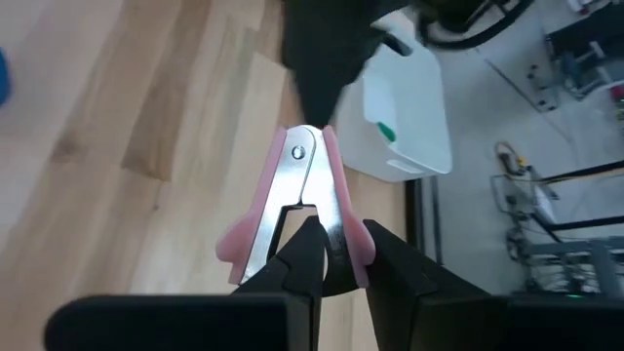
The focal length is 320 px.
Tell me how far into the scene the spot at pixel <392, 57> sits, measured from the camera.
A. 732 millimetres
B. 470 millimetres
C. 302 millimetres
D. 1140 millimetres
B.
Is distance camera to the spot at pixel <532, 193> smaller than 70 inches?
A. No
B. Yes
A.
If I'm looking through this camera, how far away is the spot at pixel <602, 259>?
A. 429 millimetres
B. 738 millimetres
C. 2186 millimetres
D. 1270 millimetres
C.
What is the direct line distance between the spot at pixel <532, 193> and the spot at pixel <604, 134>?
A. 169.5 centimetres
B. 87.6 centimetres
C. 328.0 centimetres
C.
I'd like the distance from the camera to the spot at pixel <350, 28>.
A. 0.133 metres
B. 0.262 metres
A.
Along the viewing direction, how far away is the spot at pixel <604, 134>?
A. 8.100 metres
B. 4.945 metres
B.
